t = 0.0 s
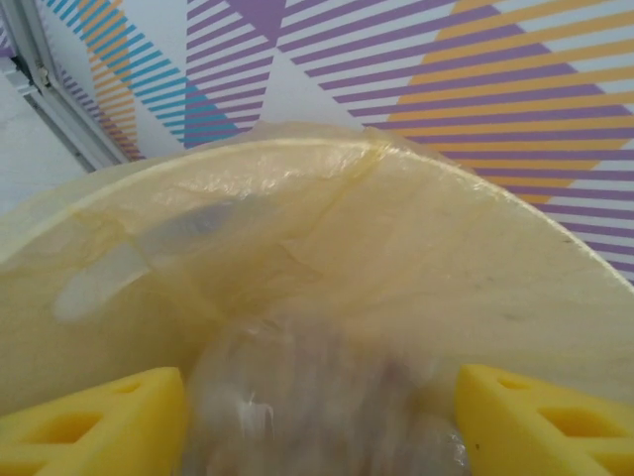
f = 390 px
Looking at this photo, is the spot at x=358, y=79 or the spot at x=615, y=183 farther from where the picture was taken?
spot at x=358, y=79
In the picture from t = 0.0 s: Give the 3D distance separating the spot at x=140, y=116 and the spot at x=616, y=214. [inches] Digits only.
17.4
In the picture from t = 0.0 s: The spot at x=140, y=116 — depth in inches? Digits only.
17.2
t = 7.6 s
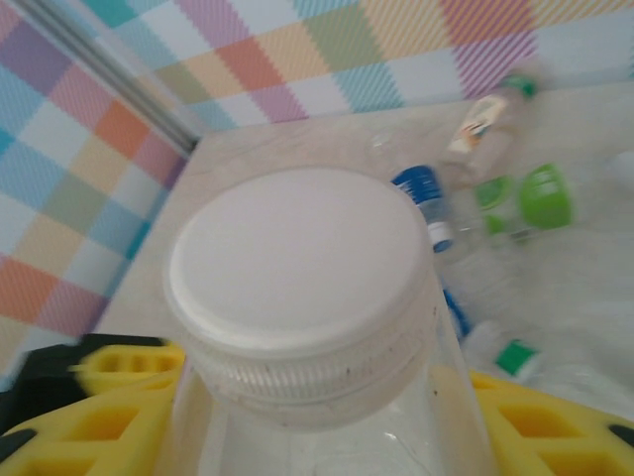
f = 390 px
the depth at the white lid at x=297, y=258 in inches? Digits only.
2.9
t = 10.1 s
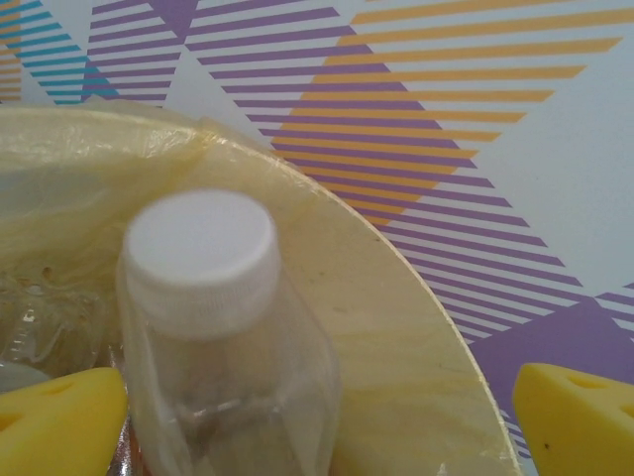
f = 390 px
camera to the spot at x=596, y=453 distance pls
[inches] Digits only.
2.7
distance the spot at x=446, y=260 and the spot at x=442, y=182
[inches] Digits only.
1.8
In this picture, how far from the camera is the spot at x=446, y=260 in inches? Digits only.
8.5
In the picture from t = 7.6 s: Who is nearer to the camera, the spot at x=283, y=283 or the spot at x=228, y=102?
spot at x=283, y=283
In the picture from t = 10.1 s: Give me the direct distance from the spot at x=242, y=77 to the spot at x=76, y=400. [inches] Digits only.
8.2
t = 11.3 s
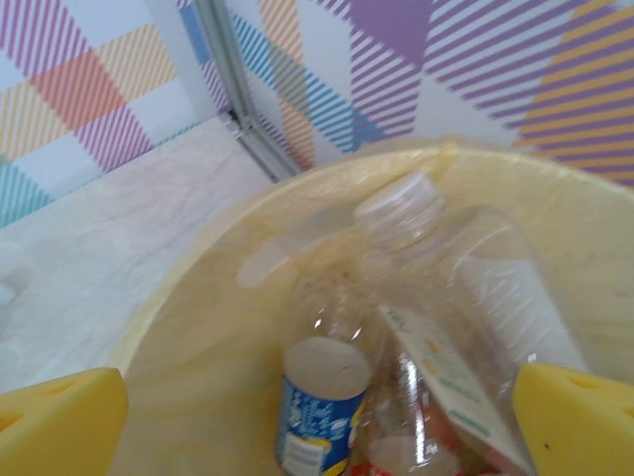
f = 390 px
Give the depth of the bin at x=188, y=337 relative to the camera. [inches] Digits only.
6.8
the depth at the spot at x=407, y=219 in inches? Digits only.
8.3
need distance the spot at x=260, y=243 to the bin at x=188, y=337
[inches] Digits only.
2.1
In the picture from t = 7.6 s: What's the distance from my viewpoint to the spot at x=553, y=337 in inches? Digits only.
13.3
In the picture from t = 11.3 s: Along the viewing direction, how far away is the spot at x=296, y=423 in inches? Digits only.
9.5
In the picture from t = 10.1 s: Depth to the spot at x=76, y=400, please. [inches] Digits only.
3.0
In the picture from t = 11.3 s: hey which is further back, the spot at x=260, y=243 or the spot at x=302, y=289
spot at x=302, y=289
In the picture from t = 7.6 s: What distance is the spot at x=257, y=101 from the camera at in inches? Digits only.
26.9
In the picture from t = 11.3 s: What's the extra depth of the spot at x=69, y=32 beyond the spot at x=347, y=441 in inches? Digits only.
8.9
